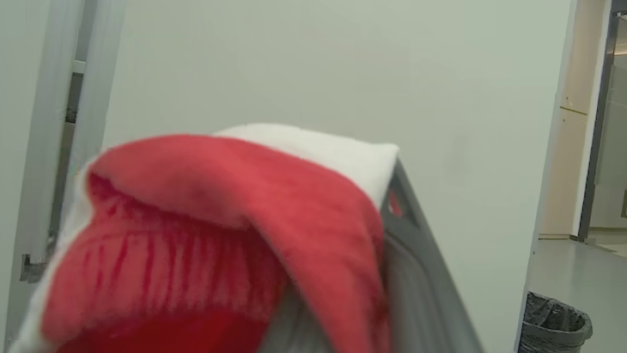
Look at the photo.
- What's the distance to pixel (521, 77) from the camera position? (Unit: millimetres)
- ~937 mm
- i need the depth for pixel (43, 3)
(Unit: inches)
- ~21.6 in
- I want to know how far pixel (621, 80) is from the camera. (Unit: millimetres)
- ~3647 mm
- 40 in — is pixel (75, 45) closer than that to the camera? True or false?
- True
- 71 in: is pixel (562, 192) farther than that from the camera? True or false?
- True
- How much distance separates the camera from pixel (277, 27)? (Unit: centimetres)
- ~68.0 cm
